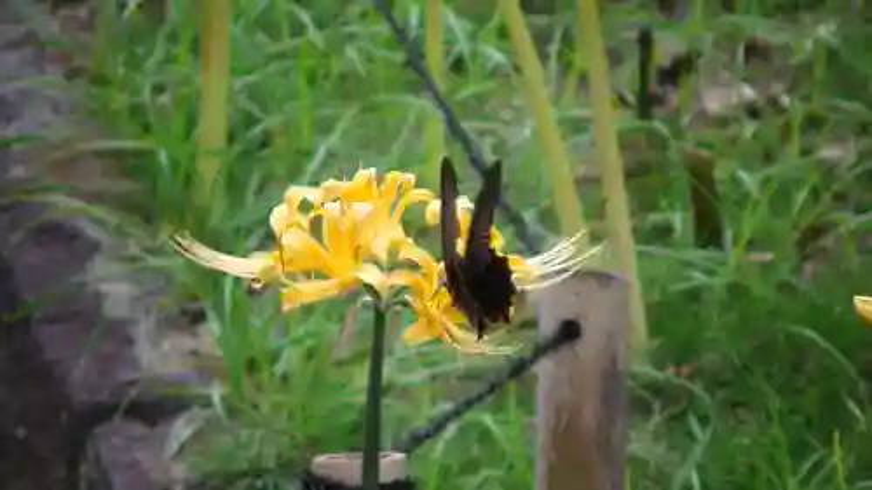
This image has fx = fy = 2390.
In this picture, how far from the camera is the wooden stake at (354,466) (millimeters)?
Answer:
1250 millimeters.
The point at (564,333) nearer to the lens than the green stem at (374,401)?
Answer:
No.
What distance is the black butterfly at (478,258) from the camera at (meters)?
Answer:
1.079 meters.
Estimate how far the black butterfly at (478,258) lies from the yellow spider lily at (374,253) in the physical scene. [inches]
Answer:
2.5 inches.
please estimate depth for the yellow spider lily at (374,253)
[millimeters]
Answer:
1119 millimeters.
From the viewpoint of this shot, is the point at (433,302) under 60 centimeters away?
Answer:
No.
